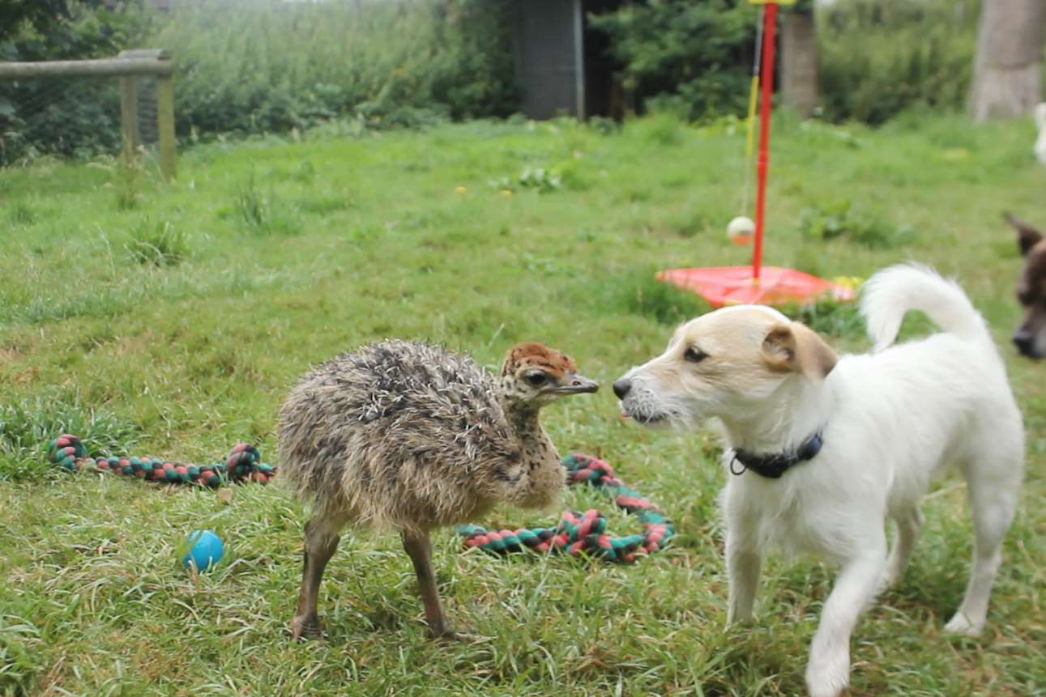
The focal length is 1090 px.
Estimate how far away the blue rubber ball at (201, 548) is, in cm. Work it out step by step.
Endpoints: (185, 553), (224, 553)
Real size: about 12.5 cm
Size in the image = 224 - 185 = 39 px
Depth = focal length * real size / size in the image = 1090 * 12.5 / 39 = 349.4 cm
